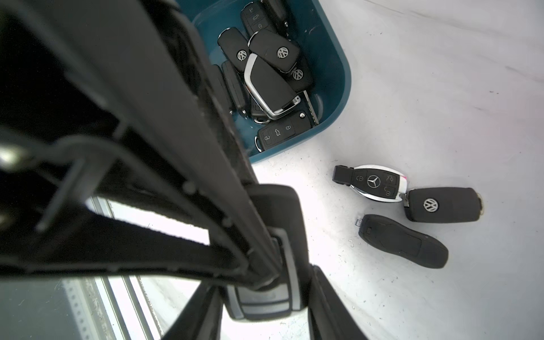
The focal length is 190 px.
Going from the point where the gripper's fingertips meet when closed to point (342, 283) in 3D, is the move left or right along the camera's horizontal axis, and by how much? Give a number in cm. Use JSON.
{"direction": "right", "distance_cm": 9.1}

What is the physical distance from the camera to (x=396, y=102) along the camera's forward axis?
243 mm

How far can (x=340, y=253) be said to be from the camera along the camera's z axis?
229 millimetres

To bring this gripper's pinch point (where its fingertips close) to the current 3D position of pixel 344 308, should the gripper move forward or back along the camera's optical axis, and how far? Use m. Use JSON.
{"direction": "back", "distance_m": 0.027}

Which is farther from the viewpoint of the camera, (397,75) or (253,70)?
(397,75)

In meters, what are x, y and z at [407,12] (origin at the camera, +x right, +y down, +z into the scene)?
(0.189, -0.195, 0.253)

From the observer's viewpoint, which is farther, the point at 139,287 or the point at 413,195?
the point at 139,287

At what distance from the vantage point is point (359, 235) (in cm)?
22.4

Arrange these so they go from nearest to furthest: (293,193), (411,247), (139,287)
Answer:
(293,193) < (411,247) < (139,287)

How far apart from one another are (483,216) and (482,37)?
20.7 centimetres

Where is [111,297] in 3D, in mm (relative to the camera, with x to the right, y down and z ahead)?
(-221, 171, 274)

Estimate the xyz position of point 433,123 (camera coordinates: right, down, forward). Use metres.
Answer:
(0.207, -0.053, 0.235)

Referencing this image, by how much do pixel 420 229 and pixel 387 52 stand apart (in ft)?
0.693

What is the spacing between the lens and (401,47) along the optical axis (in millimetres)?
250

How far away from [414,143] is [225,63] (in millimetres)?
253

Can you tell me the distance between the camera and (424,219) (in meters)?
0.207

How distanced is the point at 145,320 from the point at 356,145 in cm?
37.2

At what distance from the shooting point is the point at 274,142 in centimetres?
21.3

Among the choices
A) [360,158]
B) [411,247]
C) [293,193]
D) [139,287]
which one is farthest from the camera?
[139,287]

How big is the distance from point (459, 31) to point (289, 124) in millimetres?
252

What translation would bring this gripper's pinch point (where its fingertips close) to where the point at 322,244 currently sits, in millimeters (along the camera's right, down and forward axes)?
(69, 34, 138)

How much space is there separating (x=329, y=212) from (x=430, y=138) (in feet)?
0.493

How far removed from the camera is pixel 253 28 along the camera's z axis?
23.7 cm

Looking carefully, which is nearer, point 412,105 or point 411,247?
point 411,247

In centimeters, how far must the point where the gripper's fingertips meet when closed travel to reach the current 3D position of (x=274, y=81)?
18.6

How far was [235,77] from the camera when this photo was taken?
0.789 feet

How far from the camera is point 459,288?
0.215 metres
